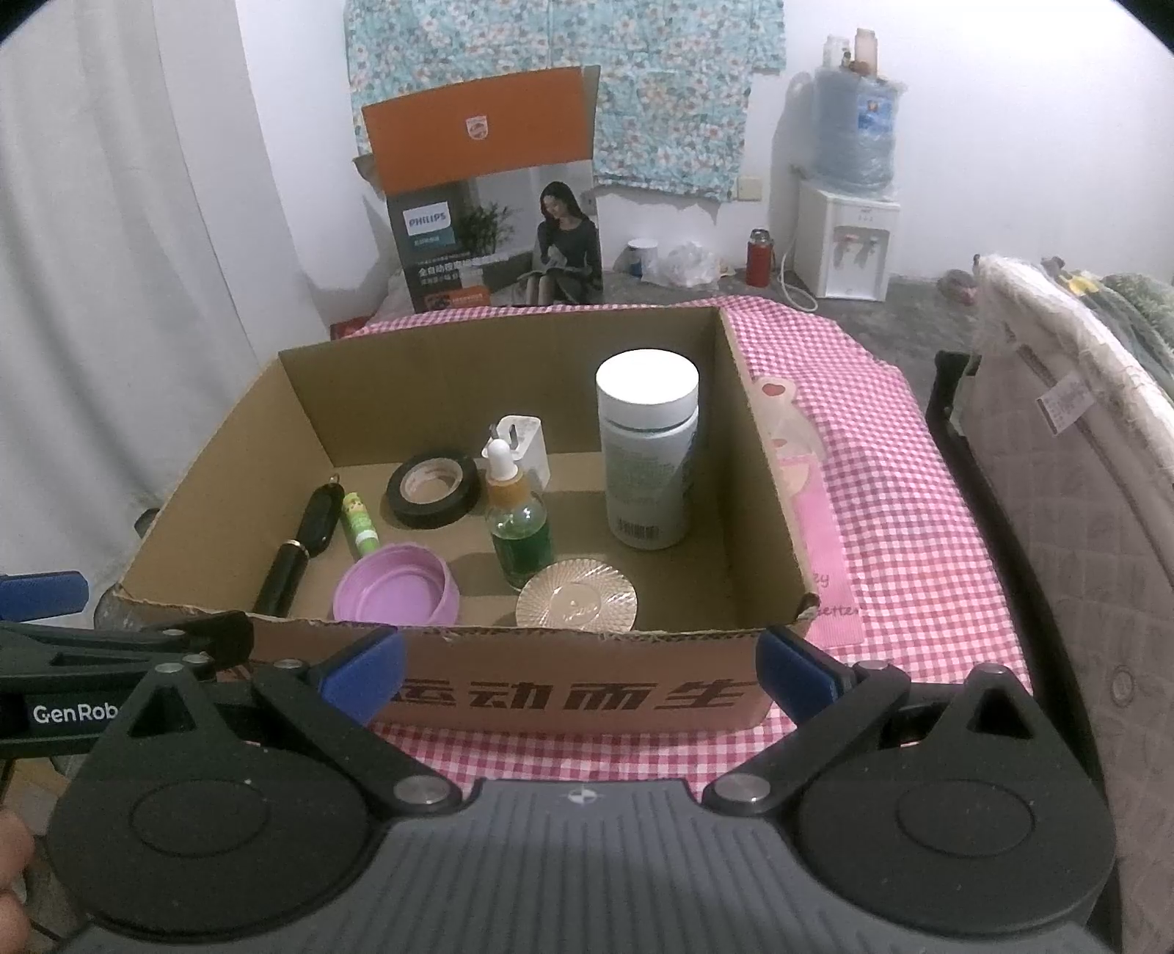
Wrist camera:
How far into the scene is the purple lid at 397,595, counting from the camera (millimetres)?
The purple lid at 397,595 is at a depth of 321 millimetres.

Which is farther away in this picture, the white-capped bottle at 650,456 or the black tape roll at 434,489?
Of the white-capped bottle at 650,456 and the black tape roll at 434,489, the more remote from the camera is the black tape roll.

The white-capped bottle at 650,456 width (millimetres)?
The span of the white-capped bottle at 650,456 from edge to edge is 49 millimetres.

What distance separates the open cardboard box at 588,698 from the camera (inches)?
Seen from the camera, the open cardboard box at 588,698 lies at a depth of 8.7 inches.

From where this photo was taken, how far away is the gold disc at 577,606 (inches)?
Seen from the camera, the gold disc at 577,606 lies at a depth of 10.3 inches.

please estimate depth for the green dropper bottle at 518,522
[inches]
The depth of the green dropper bottle at 518,522 is 11.1 inches.

